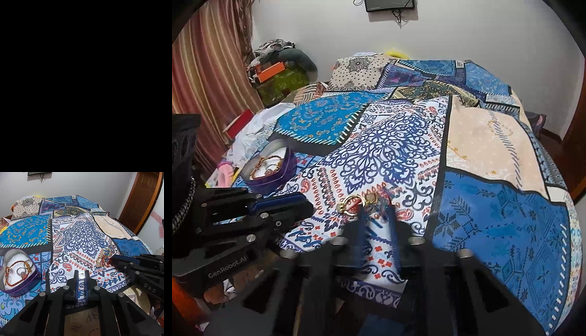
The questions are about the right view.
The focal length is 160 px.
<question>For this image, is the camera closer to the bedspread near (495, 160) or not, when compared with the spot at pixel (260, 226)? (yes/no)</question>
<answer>no</answer>
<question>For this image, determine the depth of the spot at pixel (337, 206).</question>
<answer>0.137 metres</answer>
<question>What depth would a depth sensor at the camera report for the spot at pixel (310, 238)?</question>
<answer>0.110 metres</answer>
